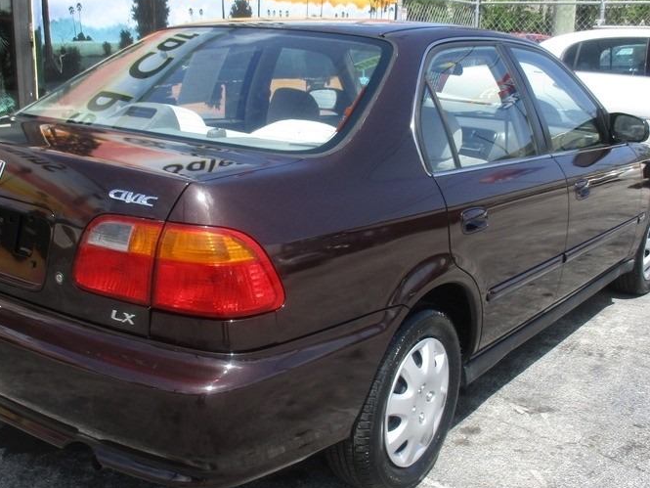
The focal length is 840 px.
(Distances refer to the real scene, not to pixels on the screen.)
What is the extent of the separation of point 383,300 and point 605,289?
335 centimetres

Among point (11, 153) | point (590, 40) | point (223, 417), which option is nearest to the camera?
point (223, 417)

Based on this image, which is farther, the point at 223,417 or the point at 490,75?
the point at 490,75

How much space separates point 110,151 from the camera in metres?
2.52

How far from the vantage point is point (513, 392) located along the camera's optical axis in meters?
3.94

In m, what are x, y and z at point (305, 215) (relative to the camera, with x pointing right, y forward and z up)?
(-0.06, 2.38, 0.08)

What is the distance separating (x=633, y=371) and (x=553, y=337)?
523mm

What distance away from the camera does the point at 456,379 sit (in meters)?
3.14

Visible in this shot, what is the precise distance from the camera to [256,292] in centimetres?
223

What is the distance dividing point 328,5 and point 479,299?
26.9 ft

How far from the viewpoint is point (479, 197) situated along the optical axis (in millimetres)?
3148

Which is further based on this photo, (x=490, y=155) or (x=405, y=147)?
(x=490, y=155)

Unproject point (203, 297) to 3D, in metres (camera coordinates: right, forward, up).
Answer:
(-0.32, 2.18, -0.14)

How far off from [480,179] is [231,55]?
3.51 ft

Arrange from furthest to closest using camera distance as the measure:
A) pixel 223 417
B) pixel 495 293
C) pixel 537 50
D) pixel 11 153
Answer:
pixel 537 50, pixel 495 293, pixel 11 153, pixel 223 417

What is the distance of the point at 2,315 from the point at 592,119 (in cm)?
322

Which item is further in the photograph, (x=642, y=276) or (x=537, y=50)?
(x=642, y=276)

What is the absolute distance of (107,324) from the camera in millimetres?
2295

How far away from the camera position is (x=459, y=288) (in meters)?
3.09

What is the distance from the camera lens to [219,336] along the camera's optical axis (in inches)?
86.5

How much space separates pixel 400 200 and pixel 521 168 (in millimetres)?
976

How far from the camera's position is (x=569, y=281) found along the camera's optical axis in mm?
4074

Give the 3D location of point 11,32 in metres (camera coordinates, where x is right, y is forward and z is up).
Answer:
(-2.50, 6.53, 1.68)
